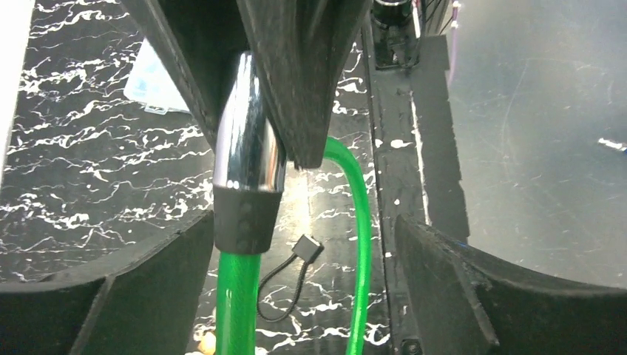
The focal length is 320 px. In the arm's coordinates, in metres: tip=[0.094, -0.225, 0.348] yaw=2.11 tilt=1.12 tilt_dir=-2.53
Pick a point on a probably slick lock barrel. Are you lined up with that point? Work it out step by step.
Probably slick lock barrel: pixel (249, 170)
Going straight down, the gripper lands at: (302, 218)
Offset right in the image ≈ -0.003 m
Offset up in the image ≈ 0.004 m
Image right, in the arm's axes = (cos(yaw), sin(yaw)) = (cos(2.11), sin(2.11)) = (-0.513, 0.858)
Image up, in the arm's axes = (-sin(yaw), cos(yaw)) = (-0.858, -0.513)
Move = offset right × image right + offset up × image up = -0.003 × (-0.513, 0.858) + 0.004 × (-0.858, -0.513) = (-0.002, -0.005) m
Target = tip + move = (0.094, -0.225) + (-0.002, -0.005) = (0.092, -0.230) m
Distance to move = √((-0.002)² + (-0.005)²) = 0.005 m
Lined up (within 0.02 m)? 0.005 < 0.02, so yes
